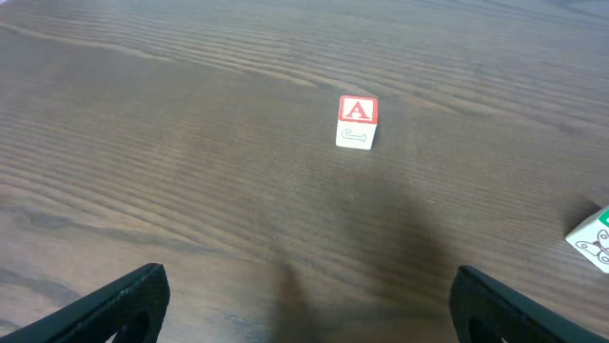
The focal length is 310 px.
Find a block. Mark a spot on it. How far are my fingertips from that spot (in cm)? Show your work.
Where the fingertips would meet: pixel (303, 281), depth ≈ 9.5 cm
Block: pixel (358, 110), depth ≈ 24.2 cm
Ahead = object depth - fingertip depth = 24.2 - 9.5 = 14.7 cm
Right of the fingertips ≈ 4.1 cm
Down from the fingertips ≈ -8.2 cm
Distance = sqrt(ahead^2 + right^2 + down^2) = sqrt(14.7^2 + 4.1^2 + (-8.2)^2) = 17.3 cm
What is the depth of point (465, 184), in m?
0.239
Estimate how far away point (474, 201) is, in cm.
23.0
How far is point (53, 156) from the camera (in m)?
0.259
